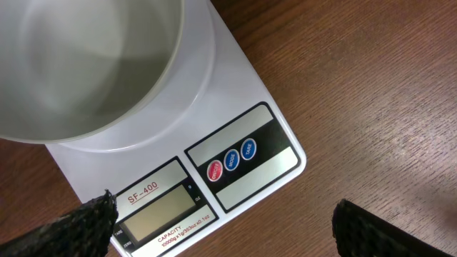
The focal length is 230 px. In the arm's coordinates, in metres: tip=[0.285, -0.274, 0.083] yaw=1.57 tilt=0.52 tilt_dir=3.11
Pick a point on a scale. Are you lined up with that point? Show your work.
Scale: at (191, 166)
Spot straight below the gripper: (226, 181)
Gap right in the picture ≈ -0.026 m
Gap up in the picture ≈ 0.011 m
Picture right, in the arm's axes = (cos(yaw), sin(yaw)) = (cos(1.57), sin(1.57)) = (0.001, 1.000)
Picture up, in the arm's axes = (-sin(yaw), cos(yaw)) = (-1.000, 0.001)
Move = gap right · picture right + gap up · picture up = -0.026 · (0.001, 1.000) + 0.011 · (-1.000, 0.001) = (-0.011, -0.026) m
Goal = tip + move = (0.285, -0.274) + (-0.011, -0.026) = (0.274, -0.300) m
Distance to move = √((-0.011)² + (-0.026)²) = 0.028 m
Lined up (within 0.02 m)? 0.028 ≥ 0.02, so no
